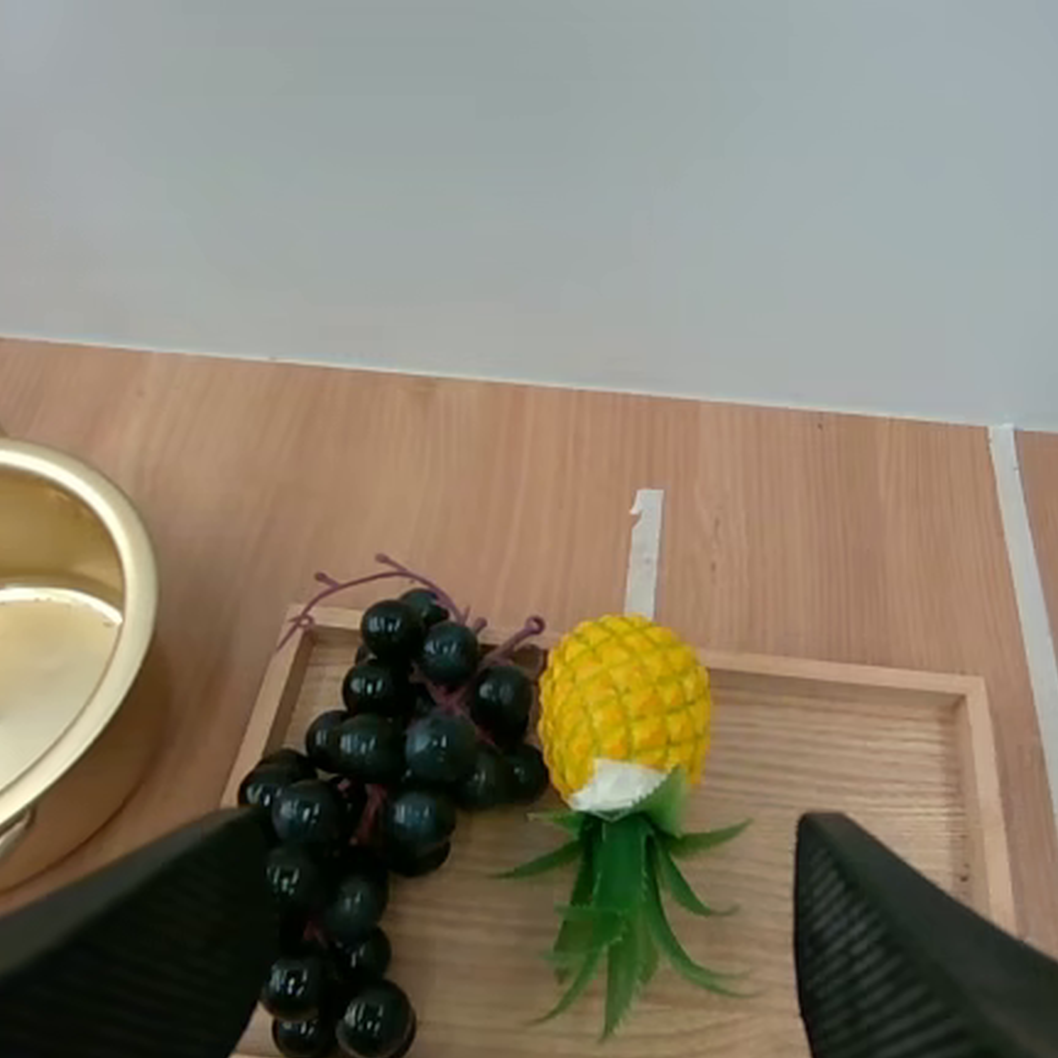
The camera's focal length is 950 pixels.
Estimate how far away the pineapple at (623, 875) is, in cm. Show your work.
True span ≈ 12.8 cm
Edges: (615, 1027), (639, 617)
Span in the image = √((639 - 615)² + (1027 - 617)²) = 411 px
Distance from the camera = focal length × true span / span in the image = 950 × 12.8 / 411 = 29.6 cm
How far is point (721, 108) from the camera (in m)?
0.336
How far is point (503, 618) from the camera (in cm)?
38.5
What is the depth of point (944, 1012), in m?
0.072
